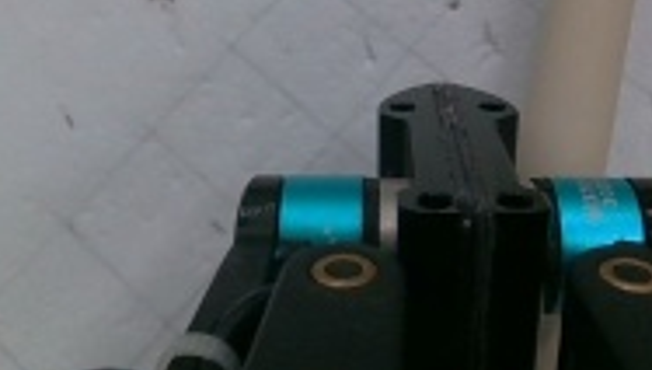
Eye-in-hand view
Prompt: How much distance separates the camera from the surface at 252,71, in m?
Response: 0.129

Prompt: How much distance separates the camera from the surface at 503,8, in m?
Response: 0.128

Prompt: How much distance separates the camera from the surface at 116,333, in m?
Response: 0.121

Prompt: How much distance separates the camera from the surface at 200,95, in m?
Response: 0.128

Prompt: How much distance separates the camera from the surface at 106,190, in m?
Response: 0.126

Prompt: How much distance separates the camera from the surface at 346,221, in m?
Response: 0.071

